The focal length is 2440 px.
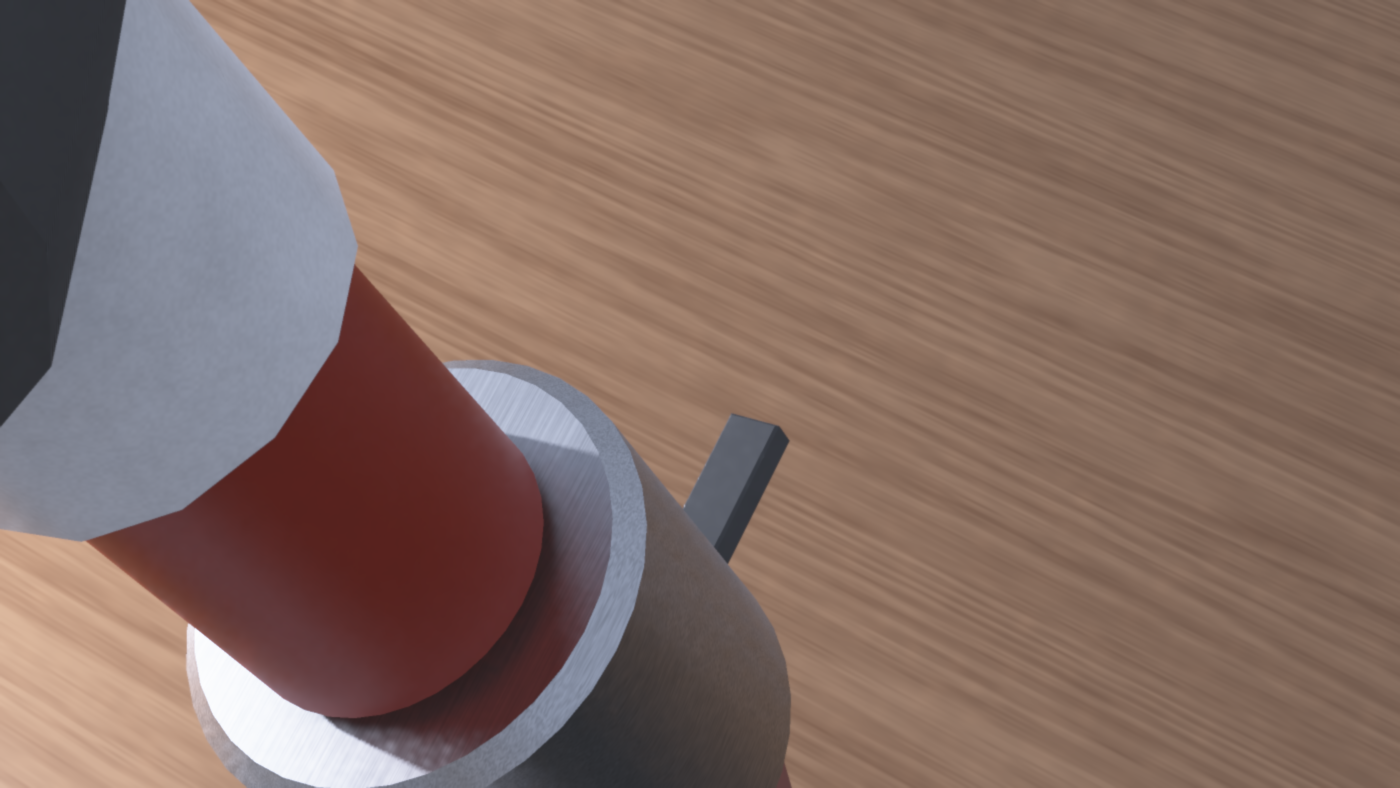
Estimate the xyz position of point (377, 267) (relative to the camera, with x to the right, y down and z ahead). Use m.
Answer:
(-0.101, -0.040, 0.766)

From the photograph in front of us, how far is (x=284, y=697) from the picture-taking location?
324mm

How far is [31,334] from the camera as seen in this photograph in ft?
0.696

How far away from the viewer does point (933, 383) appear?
731mm

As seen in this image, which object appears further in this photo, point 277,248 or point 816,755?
point 816,755

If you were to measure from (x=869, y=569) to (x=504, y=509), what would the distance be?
385 mm

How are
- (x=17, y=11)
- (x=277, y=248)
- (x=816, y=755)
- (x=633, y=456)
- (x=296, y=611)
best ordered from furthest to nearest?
1. (x=816, y=755)
2. (x=633, y=456)
3. (x=296, y=611)
4. (x=277, y=248)
5. (x=17, y=11)

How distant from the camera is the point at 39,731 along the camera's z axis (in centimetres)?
66.7

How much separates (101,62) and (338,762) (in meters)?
0.125

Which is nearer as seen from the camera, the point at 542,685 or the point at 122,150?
the point at 122,150

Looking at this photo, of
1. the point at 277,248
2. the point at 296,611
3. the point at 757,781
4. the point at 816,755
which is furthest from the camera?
the point at 816,755

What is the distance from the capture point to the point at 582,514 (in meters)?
0.327

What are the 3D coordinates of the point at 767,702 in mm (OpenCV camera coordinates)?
(10, 46, 361)

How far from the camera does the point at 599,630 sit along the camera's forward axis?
318 millimetres

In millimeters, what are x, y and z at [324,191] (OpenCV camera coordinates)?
(-42, -23, 275)

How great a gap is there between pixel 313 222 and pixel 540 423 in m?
0.076

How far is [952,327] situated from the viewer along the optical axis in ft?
2.441

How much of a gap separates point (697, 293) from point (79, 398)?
1.678 feet

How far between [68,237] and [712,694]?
0.491ft

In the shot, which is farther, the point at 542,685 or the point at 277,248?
the point at 542,685

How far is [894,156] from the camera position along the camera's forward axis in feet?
2.587

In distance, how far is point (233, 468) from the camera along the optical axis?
26.6cm
